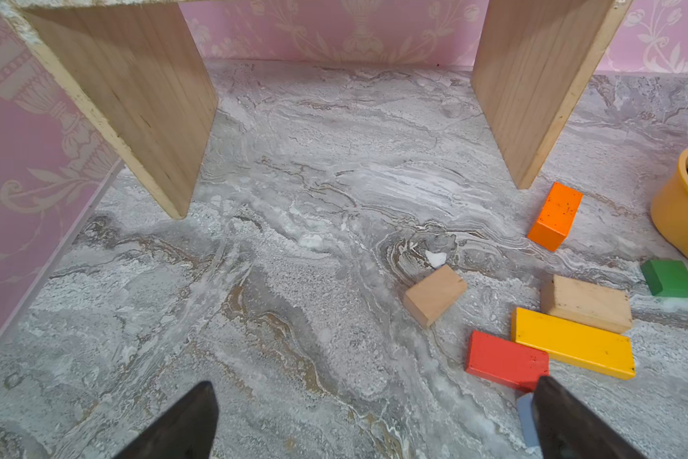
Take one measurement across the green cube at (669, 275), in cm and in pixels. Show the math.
Physical span ≈ 3.3 cm
Edges: (669, 260), (669, 296)
Span in the image = 296 - 260 = 36 px
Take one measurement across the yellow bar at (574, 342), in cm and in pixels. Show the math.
Physical span ≈ 3.2 cm
Edges: (569, 363), (580, 324)
Span in the image = √((580 - 569)² + (363 - 324)²) = 41 px
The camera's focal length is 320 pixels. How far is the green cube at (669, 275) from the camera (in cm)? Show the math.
Depth = focal length × physical span / span in the image = 320 × 3.3 / 36 = 29.3 cm
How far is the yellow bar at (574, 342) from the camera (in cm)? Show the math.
Depth = focal length × physical span / span in the image = 320 × 3.2 / 41 = 25.0 cm
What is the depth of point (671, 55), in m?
0.506
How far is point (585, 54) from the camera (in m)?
0.247
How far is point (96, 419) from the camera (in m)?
0.246
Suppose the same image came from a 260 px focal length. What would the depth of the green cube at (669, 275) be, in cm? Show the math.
Depth = focal length × physical span / span in the image = 260 × 3.3 / 36 = 23.8 cm
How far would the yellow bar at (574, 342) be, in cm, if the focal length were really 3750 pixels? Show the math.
Depth = focal length × physical span / span in the image = 3750 × 3.2 / 41 = 292.7 cm
